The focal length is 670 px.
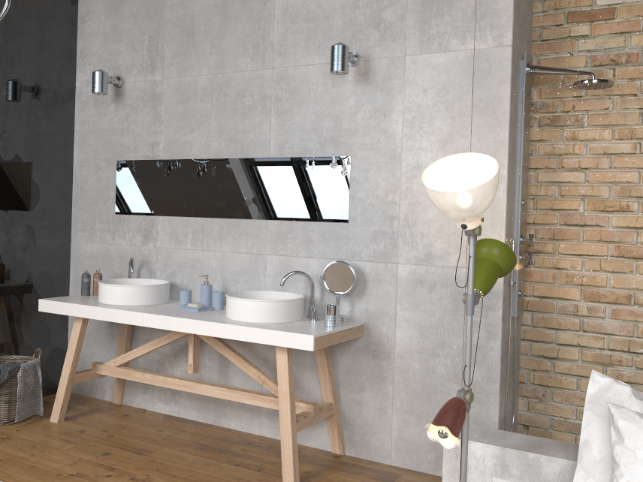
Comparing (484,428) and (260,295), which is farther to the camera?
(260,295)

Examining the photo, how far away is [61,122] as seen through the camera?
4792 mm

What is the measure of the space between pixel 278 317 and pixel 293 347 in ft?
0.99

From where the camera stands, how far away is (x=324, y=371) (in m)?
3.78

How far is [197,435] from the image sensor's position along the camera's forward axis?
4046 millimetres

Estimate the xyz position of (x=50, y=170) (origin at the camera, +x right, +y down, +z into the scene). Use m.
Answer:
(-1.92, -0.50, 4.73)

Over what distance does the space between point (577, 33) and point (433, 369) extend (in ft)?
5.99

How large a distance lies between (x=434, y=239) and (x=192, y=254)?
5.44ft

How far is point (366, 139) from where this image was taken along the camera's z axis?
3.71 m

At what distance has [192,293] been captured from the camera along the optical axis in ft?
14.3

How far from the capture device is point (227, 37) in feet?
13.7

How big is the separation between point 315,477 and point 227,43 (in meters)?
2.63

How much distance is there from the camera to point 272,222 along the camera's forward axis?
403cm

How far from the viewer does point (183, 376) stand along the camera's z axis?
4.39 meters

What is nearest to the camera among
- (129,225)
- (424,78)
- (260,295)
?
(424,78)

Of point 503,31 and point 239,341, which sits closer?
point 503,31

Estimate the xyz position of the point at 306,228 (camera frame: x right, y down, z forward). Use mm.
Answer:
(-90, -73, 3910)

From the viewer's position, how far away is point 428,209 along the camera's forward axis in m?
3.53

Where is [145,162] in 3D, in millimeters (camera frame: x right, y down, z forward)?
(-1195, -534, 4530)

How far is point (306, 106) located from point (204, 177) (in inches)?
33.6

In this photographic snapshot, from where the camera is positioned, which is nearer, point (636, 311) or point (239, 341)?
point (636, 311)

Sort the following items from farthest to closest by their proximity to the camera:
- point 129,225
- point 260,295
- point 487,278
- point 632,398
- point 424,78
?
1. point 129,225
2. point 260,295
3. point 424,78
4. point 487,278
5. point 632,398

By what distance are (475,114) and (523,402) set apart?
46.8 inches
